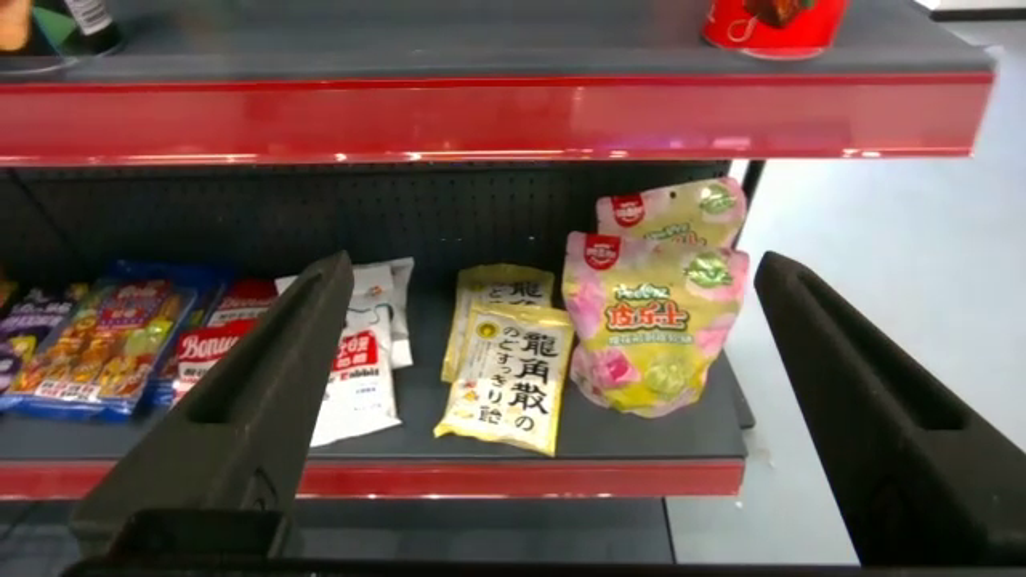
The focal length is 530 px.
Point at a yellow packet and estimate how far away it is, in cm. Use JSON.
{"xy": [507, 387], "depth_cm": 59.5}
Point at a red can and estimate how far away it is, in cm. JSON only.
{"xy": [775, 29], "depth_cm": 25.5}
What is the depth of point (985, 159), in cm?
173.0
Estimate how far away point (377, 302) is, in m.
0.656
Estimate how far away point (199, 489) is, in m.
0.066
